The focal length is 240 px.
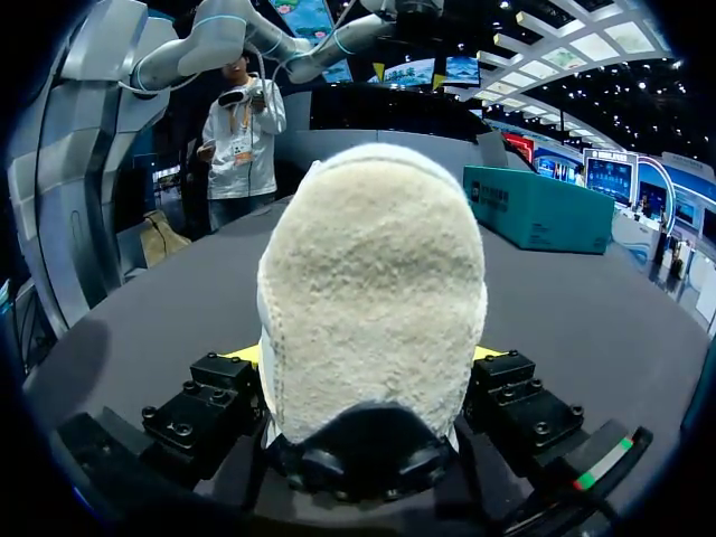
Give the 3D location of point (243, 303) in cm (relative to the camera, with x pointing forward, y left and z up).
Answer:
(20.3, 11.4, -4.3)

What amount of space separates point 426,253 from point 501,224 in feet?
1.56

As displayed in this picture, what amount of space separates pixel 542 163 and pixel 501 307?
5444mm

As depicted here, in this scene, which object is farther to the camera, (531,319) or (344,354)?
(531,319)

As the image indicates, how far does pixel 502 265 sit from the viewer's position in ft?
0.97

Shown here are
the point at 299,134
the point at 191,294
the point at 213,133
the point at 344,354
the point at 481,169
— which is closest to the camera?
the point at 344,354

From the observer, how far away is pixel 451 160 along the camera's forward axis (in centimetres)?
230.2

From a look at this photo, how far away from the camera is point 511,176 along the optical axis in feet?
1.24

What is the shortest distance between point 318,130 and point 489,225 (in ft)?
7.79

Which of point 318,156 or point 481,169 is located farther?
point 318,156

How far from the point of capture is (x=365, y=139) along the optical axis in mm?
2297

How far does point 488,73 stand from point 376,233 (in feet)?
17.65

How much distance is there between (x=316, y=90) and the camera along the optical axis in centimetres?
218.3

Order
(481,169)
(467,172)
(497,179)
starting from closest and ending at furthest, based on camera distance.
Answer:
(497,179) < (481,169) < (467,172)

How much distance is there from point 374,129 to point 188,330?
2616 millimetres

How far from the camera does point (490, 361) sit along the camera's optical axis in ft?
0.24

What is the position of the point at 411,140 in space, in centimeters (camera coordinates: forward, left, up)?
(227.8, -51.2, 125.9)

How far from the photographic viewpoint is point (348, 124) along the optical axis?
2.31 m

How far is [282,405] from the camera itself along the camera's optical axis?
0.180 ft

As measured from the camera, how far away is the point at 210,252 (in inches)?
12.72

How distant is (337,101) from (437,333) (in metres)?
2.82

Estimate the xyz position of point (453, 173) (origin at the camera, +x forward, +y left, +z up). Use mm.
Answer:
(2321, -978, 911)

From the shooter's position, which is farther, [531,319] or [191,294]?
[191,294]
